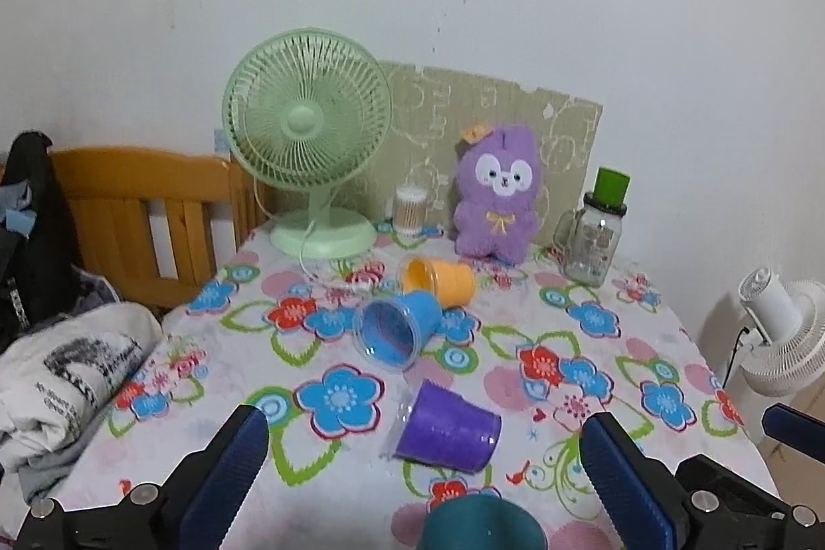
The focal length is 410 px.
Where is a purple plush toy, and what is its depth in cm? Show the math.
Position in the image: (500, 173)
Edge pixels: (460, 192), (537, 196)
Apparent size = √((537 − 460)² + (196 − 192)²) = 77 px
Actual size ≈ 12.5 cm
Distance = focal length × actual size / apparent size = 410 × 12.5 / 77 = 66.6 cm
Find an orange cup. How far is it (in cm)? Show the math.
Position in the image: (452, 280)
Edge pixels: (400, 277), (475, 288)
Apparent size = √((475 − 400)² + (288 − 277)²) = 76 px
Actual size ≈ 9.6 cm
Distance = focal length × actual size / apparent size = 410 × 9.6 / 76 = 51.8 cm
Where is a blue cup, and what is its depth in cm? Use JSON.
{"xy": [392, 329], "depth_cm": 44.0}
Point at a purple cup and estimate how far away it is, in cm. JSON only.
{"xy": [448, 430], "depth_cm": 29.2}
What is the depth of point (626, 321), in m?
0.559
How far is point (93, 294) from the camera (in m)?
0.747
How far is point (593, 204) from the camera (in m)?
0.575
